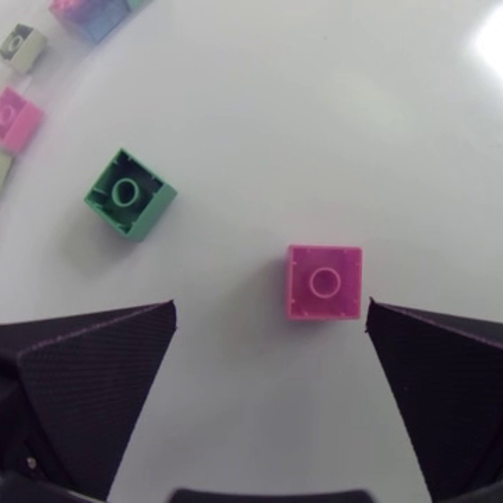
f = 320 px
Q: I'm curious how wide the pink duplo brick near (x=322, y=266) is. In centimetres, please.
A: roughly 3.0 centimetres
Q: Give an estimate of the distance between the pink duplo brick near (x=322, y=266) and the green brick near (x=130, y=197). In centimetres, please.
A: roughly 9.3 centimetres
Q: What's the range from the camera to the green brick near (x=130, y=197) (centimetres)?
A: roughly 14.0 centimetres
